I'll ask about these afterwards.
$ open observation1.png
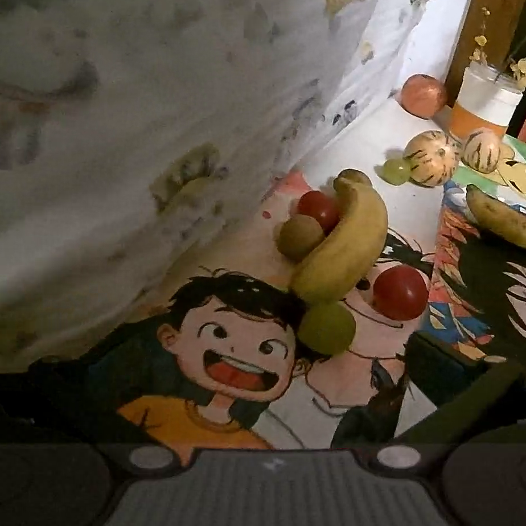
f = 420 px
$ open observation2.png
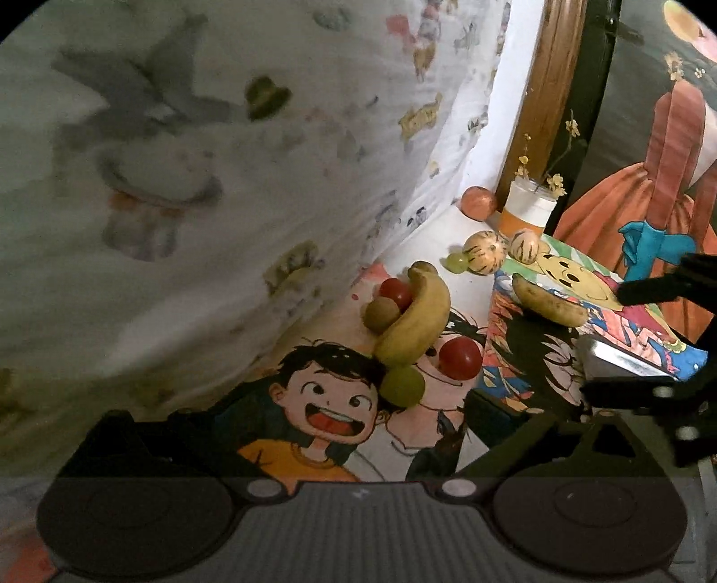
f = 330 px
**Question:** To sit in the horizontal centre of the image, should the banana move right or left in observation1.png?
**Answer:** left

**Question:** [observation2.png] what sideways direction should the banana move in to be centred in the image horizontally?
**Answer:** left

